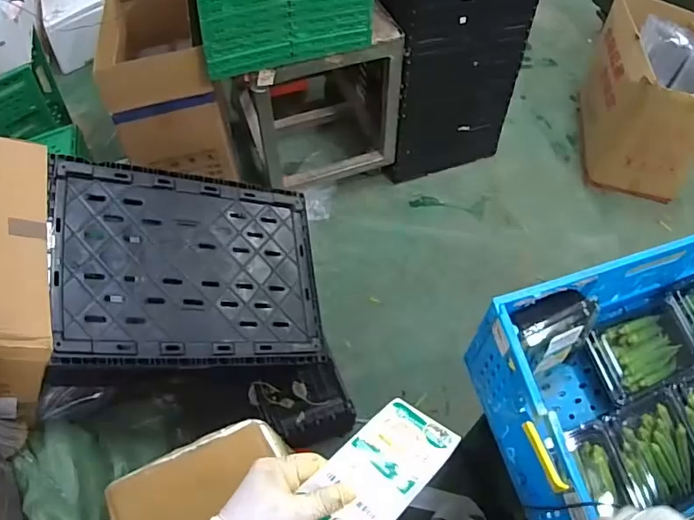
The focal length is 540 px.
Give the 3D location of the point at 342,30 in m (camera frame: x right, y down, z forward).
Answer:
(-0.021, -0.537, 1.179)

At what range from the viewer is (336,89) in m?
1.877

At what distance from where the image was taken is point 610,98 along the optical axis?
1.582 m

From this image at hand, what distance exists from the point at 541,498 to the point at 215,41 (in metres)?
1.068

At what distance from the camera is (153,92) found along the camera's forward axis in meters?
1.259

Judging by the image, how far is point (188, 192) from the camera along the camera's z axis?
105.5 centimetres

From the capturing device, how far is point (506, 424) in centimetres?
71.5

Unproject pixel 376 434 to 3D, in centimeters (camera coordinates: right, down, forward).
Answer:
(2.1, 14.0, 41.5)

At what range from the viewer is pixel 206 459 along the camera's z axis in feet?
2.561

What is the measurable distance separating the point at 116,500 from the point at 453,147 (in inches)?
55.48

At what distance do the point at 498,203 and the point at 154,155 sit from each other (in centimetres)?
109.3

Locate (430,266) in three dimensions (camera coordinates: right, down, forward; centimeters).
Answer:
(24.9, 1.8, 158.9)

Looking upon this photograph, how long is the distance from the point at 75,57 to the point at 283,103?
3.444 ft

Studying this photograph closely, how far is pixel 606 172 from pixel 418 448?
156.5 centimetres

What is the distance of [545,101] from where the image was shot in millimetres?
2019

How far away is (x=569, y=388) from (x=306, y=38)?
931mm

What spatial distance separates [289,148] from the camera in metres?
1.801

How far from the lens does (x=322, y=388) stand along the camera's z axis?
127.2cm
